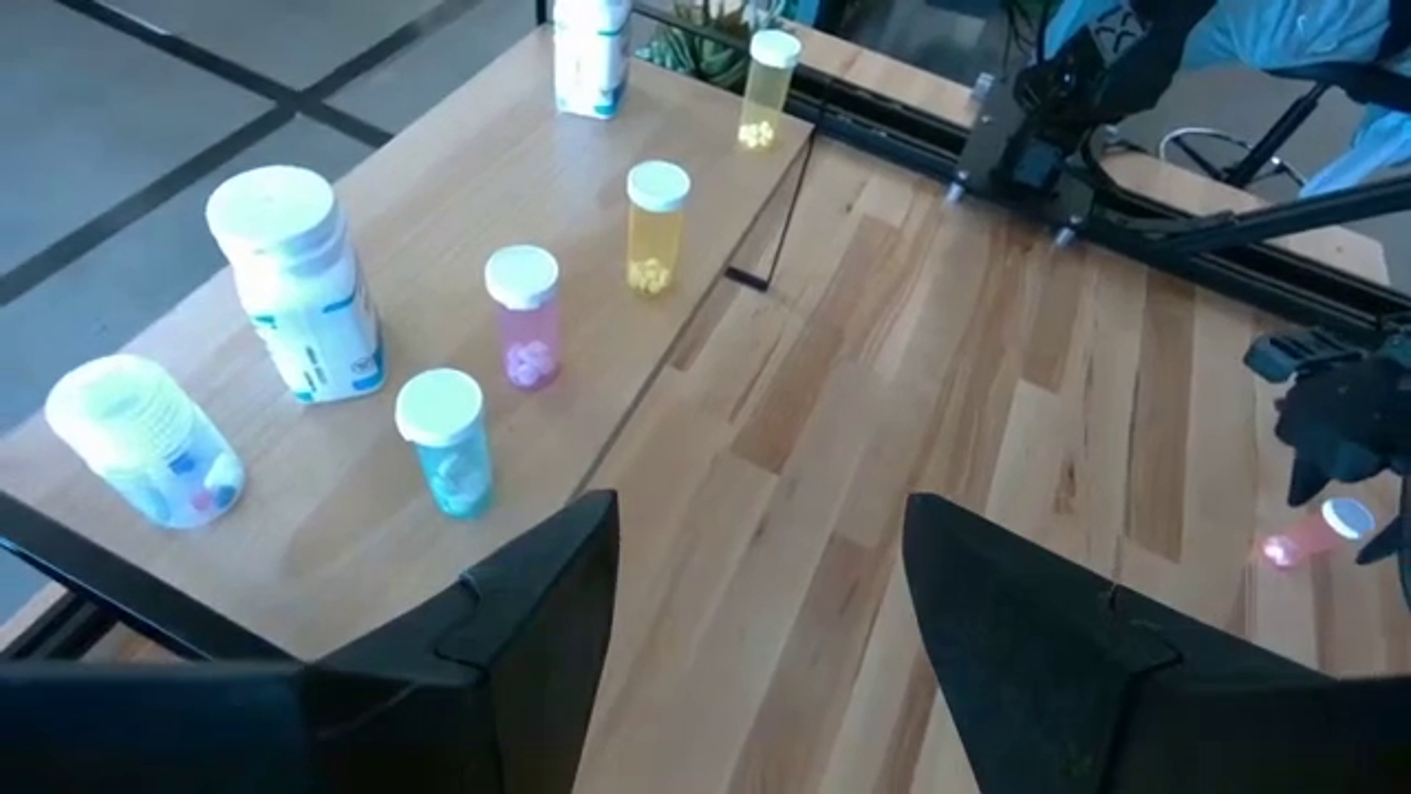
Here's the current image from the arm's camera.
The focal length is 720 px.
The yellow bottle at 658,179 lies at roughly 30.8 cm from the camera.
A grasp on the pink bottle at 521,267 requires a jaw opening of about 2.2 cm.
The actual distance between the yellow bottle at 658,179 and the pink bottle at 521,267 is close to 7.8 cm.
